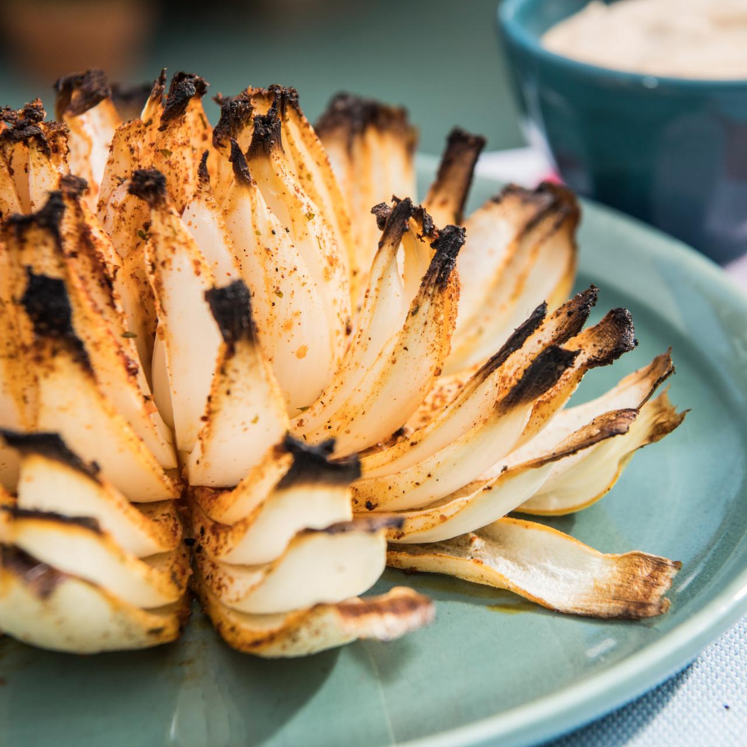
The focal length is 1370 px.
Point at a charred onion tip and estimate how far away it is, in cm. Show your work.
Position in the image: (362, 115)
Edges: (322, 114), (407, 118)
Size in pixels = sqrt((407 - 322)^2 + (118 - 114)^2) = 85 px
Real size ≈ 2.1 cm
Depth = focal length * real size / size in pixels = 1370 * 2.1 / 85 = 33.8 cm
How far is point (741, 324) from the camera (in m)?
0.325
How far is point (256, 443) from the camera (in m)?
0.258
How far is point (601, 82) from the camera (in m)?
0.369
